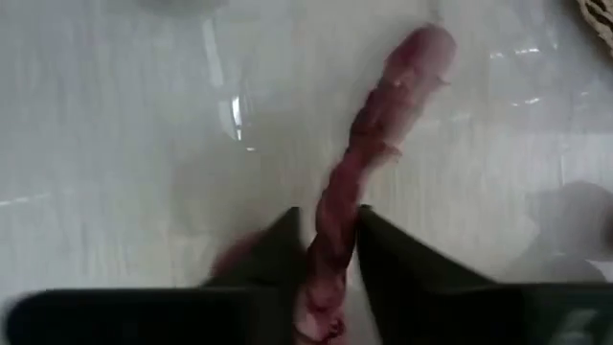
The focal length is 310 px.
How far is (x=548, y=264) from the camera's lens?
0.169m

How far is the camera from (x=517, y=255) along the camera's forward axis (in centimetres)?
16.7

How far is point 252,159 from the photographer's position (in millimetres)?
152

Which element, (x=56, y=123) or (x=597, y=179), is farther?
(x=597, y=179)

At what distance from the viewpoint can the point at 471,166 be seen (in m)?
0.161

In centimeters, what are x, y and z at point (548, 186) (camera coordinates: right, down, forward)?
(13.1, 0.9, 16.5)

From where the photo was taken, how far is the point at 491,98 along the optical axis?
158 mm

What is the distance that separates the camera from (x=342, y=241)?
0.097 m

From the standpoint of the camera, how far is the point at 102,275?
5.99 inches

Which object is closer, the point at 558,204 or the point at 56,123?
the point at 56,123

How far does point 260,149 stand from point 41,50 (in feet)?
0.355

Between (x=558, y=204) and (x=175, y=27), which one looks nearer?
(x=175, y=27)

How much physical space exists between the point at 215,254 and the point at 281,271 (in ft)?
0.334

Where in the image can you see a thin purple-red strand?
[383,106]

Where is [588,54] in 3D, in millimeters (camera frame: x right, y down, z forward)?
(147, -60, 159)

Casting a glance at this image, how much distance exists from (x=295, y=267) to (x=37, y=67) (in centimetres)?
15.5

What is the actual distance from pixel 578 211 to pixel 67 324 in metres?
0.221

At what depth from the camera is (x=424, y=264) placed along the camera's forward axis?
67 millimetres
